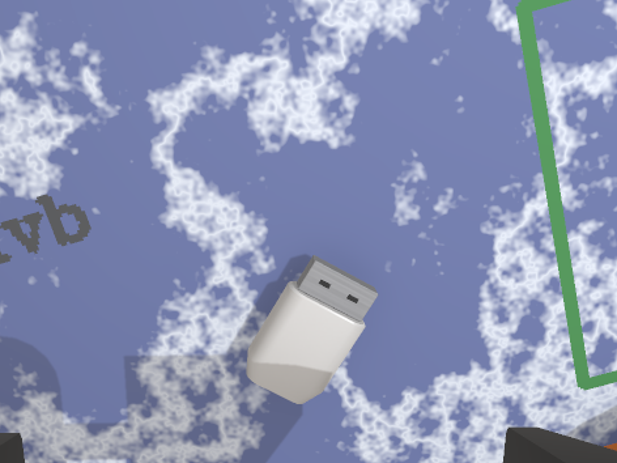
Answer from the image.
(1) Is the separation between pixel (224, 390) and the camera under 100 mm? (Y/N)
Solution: N.
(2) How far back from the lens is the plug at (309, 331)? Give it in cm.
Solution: 17 cm.
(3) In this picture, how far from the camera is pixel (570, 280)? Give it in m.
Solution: 0.18 m.
